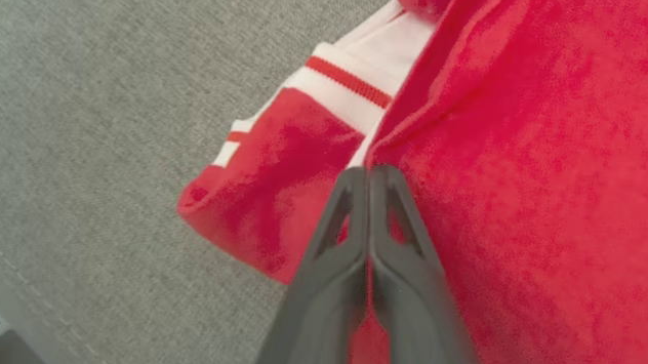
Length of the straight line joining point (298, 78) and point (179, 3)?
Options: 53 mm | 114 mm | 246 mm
53 mm
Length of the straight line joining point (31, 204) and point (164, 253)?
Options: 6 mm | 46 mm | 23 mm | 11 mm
46 mm
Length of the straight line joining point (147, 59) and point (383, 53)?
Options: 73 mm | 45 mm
73 mm
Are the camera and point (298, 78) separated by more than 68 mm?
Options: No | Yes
Yes
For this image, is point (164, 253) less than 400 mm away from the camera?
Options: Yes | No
Yes
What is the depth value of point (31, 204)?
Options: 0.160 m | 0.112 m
0.160 m
